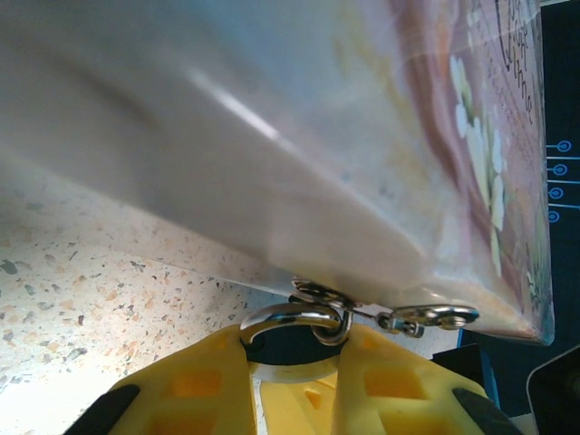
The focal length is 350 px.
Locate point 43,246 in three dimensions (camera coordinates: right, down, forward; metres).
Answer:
(-0.079, 0.010, 0.111)

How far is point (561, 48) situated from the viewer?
564mm

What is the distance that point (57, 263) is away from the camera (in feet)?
0.376

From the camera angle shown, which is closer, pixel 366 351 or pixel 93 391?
pixel 366 351

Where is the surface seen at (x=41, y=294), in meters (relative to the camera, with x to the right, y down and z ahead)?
(-0.080, 0.025, 0.112)

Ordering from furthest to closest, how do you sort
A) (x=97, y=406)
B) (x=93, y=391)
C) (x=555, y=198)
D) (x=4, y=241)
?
1. (x=555, y=198)
2. (x=93, y=391)
3. (x=4, y=241)
4. (x=97, y=406)

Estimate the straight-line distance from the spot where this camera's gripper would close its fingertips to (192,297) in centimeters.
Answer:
7.9

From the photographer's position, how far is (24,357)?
0.364ft

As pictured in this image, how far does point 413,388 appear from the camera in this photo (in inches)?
2.43

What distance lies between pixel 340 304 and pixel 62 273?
0.093 meters

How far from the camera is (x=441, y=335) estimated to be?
482 mm

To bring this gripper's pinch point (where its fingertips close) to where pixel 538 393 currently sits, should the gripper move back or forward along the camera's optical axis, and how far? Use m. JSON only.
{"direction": "forward", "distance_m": 0.028}

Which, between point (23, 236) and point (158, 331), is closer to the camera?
point (23, 236)

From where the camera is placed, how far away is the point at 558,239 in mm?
541

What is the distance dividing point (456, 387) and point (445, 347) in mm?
509

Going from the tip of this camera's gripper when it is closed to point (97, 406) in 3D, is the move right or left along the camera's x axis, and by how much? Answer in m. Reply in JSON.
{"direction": "left", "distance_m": 0.032}

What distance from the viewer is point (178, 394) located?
60mm

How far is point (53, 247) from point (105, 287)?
0.023m

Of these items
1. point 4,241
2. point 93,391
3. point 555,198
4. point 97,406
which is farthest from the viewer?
point 555,198

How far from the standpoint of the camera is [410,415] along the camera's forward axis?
55 mm

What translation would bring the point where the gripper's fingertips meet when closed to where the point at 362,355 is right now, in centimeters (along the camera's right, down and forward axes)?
(1.4, -0.5, -2.0)

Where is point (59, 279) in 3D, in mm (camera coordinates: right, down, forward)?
(-76, 21, 116)

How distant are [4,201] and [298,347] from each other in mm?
95

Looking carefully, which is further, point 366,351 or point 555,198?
point 555,198

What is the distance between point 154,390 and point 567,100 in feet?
2.321

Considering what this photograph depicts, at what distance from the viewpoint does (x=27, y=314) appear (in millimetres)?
110
